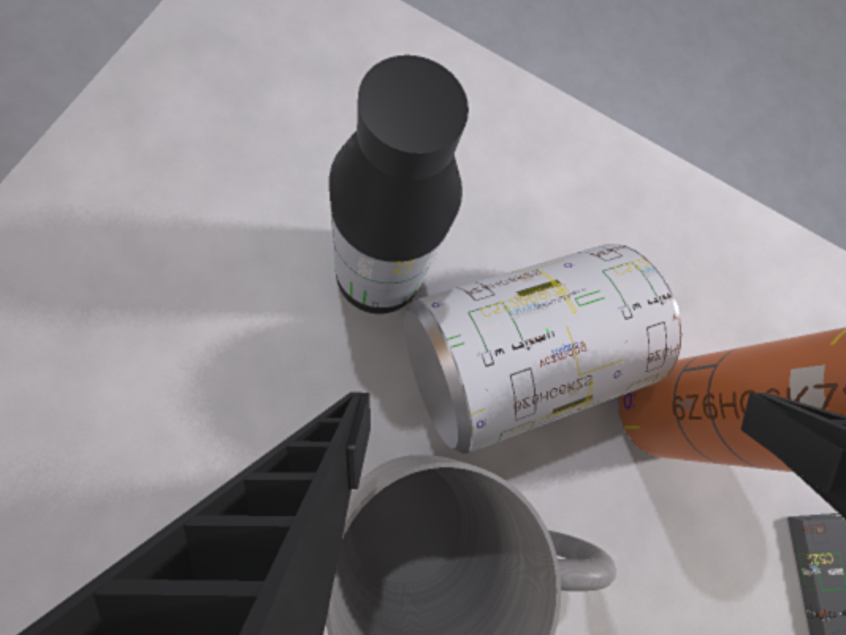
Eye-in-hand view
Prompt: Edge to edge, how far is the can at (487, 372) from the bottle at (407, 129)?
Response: 0.006m

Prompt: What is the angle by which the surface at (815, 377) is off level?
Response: 90 deg

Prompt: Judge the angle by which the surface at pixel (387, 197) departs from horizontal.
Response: 68 deg

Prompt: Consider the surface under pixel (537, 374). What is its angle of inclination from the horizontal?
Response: 21 deg

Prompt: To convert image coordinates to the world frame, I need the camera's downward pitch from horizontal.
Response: 73 deg

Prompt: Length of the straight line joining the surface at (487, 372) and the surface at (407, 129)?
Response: 0.094m

